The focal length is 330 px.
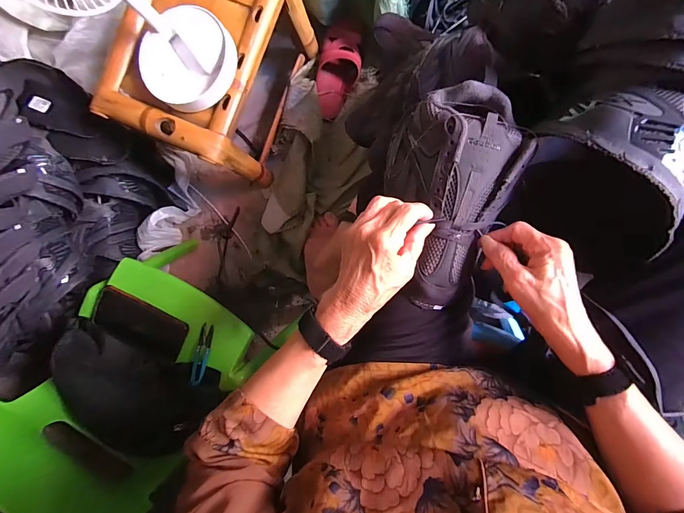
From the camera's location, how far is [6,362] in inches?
26.76

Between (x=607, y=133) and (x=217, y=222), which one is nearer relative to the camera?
(x=607, y=133)

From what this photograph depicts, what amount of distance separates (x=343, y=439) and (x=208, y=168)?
0.737m

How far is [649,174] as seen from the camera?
28.4 cm

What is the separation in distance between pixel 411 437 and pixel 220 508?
0.543ft

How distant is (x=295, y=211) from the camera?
0.755 m

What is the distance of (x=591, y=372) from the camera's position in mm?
282

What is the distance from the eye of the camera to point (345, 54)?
74.0 centimetres

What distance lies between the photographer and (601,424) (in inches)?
11.49

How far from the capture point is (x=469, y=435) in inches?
10.84

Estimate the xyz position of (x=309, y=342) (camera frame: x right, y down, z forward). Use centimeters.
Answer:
(-3.1, 8.4, 32.0)

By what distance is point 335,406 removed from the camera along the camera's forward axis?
362mm

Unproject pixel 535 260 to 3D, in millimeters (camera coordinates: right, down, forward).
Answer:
(183, 4, 310)

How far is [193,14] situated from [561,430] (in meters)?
0.765

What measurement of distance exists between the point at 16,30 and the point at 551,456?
150.8 centimetres

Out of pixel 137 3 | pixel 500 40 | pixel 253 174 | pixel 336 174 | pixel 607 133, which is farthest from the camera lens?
pixel 336 174

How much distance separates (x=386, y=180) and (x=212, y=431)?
12.74 inches

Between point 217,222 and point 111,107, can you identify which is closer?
point 111,107

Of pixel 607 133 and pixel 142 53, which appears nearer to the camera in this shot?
pixel 607 133

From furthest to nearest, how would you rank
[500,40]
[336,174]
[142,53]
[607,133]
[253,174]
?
[336,174], [253,174], [142,53], [500,40], [607,133]

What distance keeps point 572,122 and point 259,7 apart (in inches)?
20.81

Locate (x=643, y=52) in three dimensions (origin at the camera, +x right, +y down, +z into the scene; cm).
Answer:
(26.8, -18.1, 29.1)

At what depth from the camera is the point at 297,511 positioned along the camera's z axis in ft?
0.888
